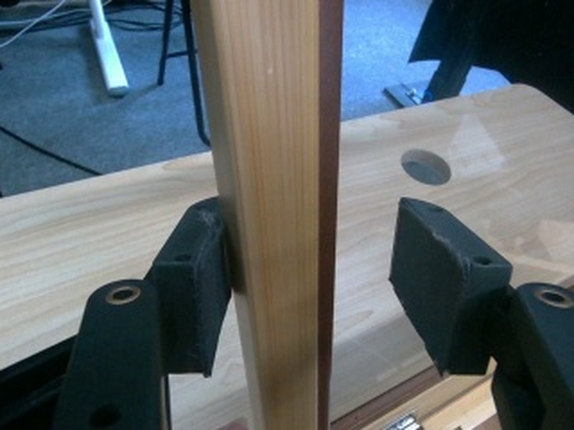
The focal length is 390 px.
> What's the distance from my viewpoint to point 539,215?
35.8 cm.
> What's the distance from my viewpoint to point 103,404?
4.7 cm.
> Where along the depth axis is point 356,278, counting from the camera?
28.9 cm.
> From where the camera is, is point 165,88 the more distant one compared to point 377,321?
Yes.
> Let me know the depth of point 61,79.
132.7 cm.
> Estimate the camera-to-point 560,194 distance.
38.1 cm.
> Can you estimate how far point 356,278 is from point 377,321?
3.5 cm.
